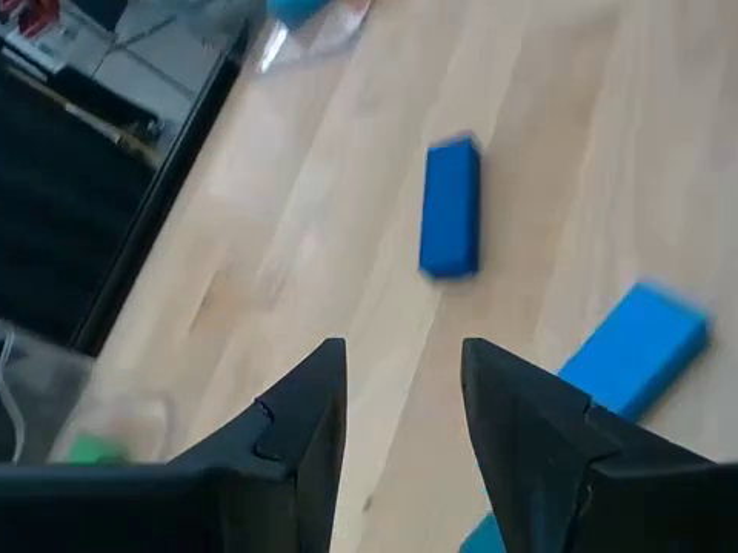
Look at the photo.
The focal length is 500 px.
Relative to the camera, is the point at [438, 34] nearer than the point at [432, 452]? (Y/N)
N.
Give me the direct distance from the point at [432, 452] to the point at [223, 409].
Approximately 14.0 cm.
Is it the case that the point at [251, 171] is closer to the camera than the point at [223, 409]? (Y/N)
N.
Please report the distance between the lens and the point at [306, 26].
Approximately 43.7 cm.
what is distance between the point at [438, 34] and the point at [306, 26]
Approximately 16.1 cm.
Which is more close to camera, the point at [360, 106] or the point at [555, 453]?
The point at [555, 453].
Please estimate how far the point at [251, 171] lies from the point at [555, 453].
Approximately 36.3 cm.
